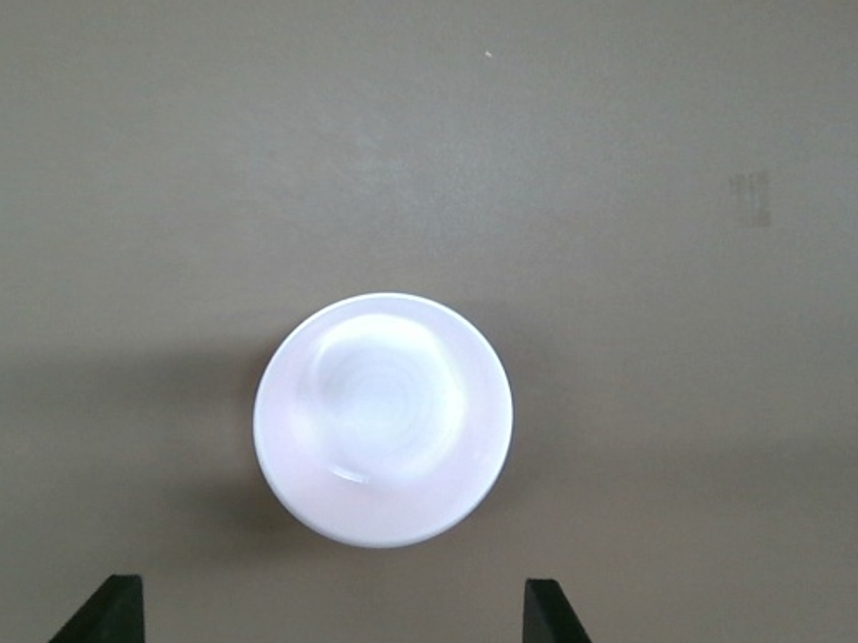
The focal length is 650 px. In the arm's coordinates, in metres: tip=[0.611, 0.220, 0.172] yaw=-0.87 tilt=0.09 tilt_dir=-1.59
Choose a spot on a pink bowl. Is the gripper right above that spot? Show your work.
Pink bowl: pixel (385, 420)
Going straight down, the gripper lands at: (333, 420)
Error right in the picture ≈ 0.027 m
Error up in the picture ≈ -0.002 m
Picture right, in the arm's axes = (cos(yaw), sin(yaw)) = (cos(-0.87), sin(-0.87)) = (0.645, -0.764)
Picture up, in the arm's axes = (-sin(yaw), cos(yaw)) = (0.764, 0.645)
Move = error right × picture right + error up × picture up = 0.027 × (0.645, -0.764) + (-0.002) × (0.764, 0.645) = (0.016, -0.022) m
Target = tip + move = (0.611, 0.220) + (0.016, -0.022) = (0.627, 0.198) m
Length of the move = √(0.016² + (-0.022)²) = 0.027 m
Lined up (within 0.02 m)? 0.027 ≥ 0.02, so no
